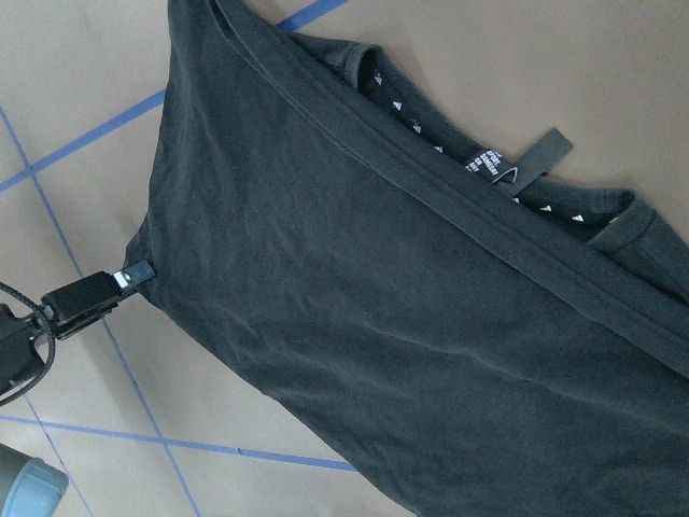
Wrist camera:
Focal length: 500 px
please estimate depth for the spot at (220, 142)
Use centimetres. It's 42.4 centimetres away.
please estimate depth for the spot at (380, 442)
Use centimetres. It's 45.8 centimetres away.
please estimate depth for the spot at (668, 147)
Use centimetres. It's 26.4 centimetres away.
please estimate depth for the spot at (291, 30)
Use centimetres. It's 35.4 centimetres away.
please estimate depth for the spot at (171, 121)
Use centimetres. It's 42.9 centimetres away.
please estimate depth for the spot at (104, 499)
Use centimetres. It's 89.7 centimetres away.
